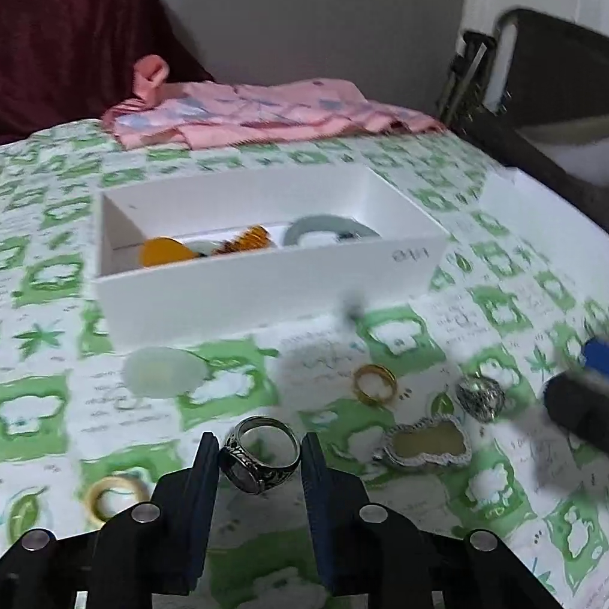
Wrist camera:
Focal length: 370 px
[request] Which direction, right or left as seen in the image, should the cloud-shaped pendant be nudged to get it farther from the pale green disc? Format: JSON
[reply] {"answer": "right"}
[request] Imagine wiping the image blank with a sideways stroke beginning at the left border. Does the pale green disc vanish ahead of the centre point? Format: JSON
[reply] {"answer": "yes"}
